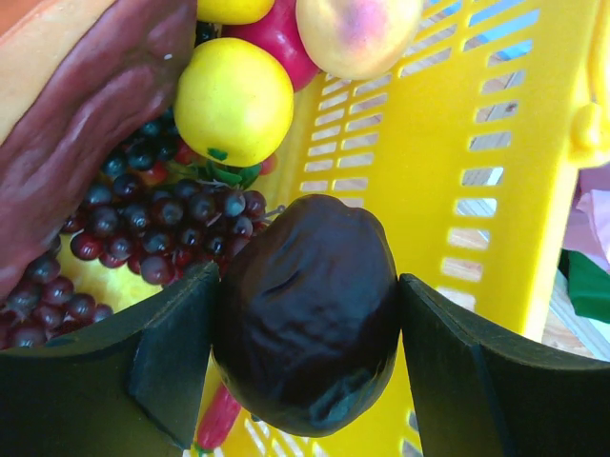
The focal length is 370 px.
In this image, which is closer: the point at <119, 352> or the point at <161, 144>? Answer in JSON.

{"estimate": "point at <119, 352>"}

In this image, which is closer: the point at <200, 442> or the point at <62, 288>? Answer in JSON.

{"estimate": "point at <62, 288>"}

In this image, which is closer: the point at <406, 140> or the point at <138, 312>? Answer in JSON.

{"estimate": "point at <138, 312>"}

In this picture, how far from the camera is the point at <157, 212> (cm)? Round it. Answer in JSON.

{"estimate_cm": 25}

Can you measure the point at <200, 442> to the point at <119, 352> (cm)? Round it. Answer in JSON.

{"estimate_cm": 29}

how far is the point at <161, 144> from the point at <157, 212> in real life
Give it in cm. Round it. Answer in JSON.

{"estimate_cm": 5}

